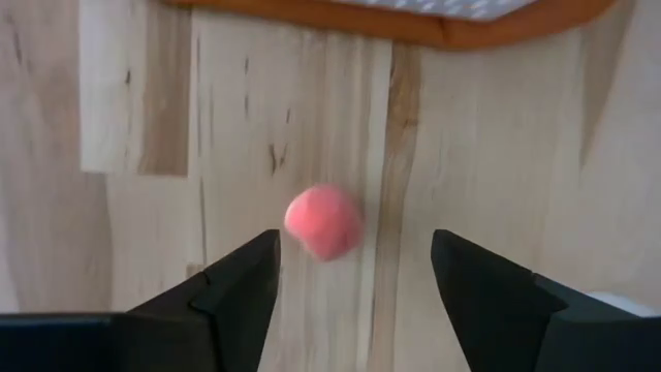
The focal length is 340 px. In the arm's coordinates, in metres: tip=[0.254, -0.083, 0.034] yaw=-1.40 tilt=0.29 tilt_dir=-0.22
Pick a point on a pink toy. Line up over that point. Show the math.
Pink toy: pixel (322, 217)
Where the gripper would land: (346, 226)
Gap right in the image ≈ -0.011 m
Gap up in the image ≈ 0.004 m
Image right, in the arm's axes = (cos(yaw), sin(yaw)) = (cos(-1.40), sin(-1.40)) = (0.170, -0.985)
Image up, in the arm's axes = (-sin(yaw), cos(yaw)) = (0.985, 0.170)
Move = gap right × image right + gap up × image up = -0.011 × (0.170, -0.985) + 0.004 × (0.985, 0.170) = (0.002, 0.012) m
Target = tip + move = (0.254, -0.083) + (0.002, 0.012) = (0.256, -0.071) m
Length of the move = √(0.002² + 0.012²) = 0.012 m
Lined up to begin with (within 0.02 m)? 0.012 < 0.02, so yes
